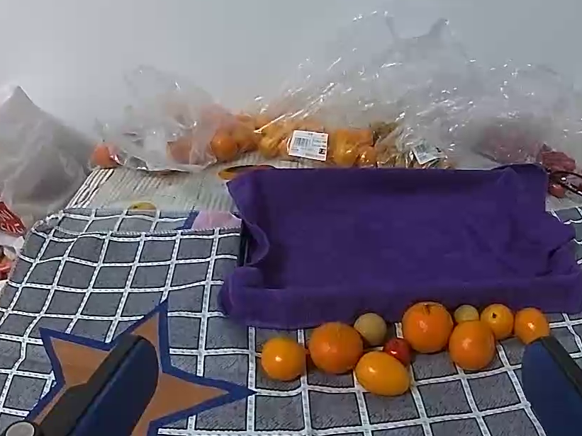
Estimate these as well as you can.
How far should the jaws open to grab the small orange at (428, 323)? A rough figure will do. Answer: ~0.04 metres
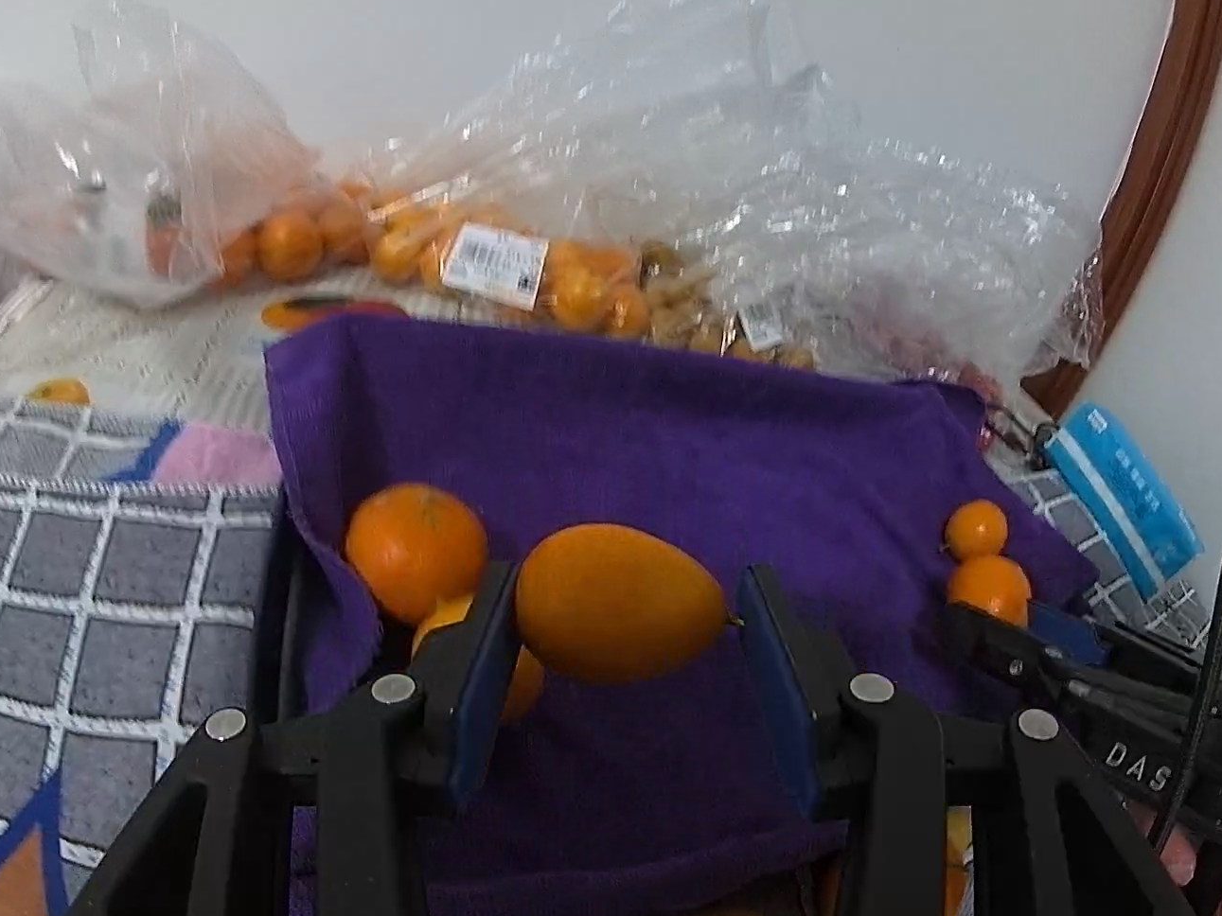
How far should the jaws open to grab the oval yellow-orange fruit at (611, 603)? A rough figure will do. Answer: ~0.04 metres
